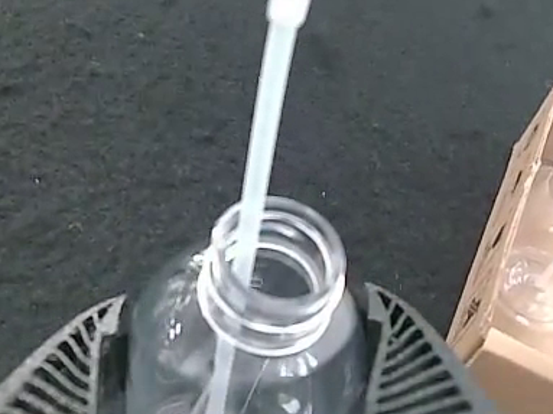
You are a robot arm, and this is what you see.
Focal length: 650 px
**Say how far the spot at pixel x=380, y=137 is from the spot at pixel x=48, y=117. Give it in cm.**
~14.1 centimeters

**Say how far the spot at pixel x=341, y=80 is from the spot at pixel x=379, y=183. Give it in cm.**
~6.1 centimeters

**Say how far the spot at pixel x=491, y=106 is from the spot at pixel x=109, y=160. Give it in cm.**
~17.5 centimeters

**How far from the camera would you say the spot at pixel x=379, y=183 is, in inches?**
~10.7 inches

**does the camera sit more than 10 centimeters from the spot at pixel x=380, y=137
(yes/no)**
yes

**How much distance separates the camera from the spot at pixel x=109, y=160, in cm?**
~25.9 centimeters

